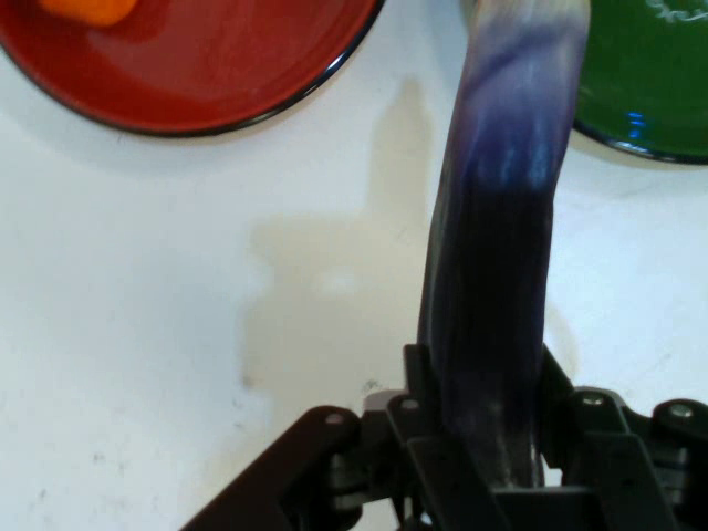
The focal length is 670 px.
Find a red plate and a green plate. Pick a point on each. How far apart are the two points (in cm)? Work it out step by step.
Red plate: at (221, 77), depth ≈ 38.4 cm
Green plate: at (652, 90), depth ≈ 35.3 cm
Offset across the image ≈ 23.2 cm
Depth offset = 38.4 − 35.3 = 3.1 cm
Distance = √(offset across the image² + depth offset²) = √(23.2² + 3.1²) = 23.4 cm
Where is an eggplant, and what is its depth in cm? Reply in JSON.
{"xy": [505, 267], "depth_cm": 16.0}
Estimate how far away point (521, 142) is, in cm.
15.9
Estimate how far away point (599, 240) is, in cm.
36.5
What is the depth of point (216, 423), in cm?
38.4
